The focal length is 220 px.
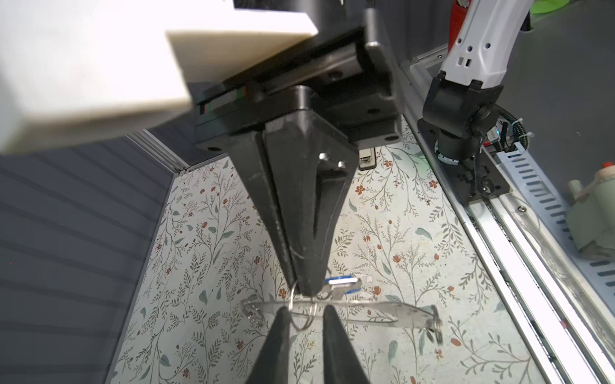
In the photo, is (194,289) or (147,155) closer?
(194,289)

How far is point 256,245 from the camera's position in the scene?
483mm

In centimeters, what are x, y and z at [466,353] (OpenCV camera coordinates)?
(19.8, 18.7, 28.4)

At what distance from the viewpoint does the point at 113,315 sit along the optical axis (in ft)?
1.702

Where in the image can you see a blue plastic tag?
(345, 280)

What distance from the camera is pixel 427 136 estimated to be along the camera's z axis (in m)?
0.455

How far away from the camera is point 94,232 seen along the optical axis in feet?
1.715

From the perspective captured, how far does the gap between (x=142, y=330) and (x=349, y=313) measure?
452 mm

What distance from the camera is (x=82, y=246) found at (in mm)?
496

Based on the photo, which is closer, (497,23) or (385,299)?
(497,23)

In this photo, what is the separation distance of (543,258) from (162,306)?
677 mm

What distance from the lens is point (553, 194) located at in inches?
13.12

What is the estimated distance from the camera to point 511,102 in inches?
16.97

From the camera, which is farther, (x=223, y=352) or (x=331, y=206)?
(x=223, y=352)

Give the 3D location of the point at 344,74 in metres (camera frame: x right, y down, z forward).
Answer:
(0.015, -0.044, 0.090)

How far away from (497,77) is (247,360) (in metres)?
0.524

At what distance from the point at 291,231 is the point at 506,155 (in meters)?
0.452

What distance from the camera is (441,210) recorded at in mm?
380
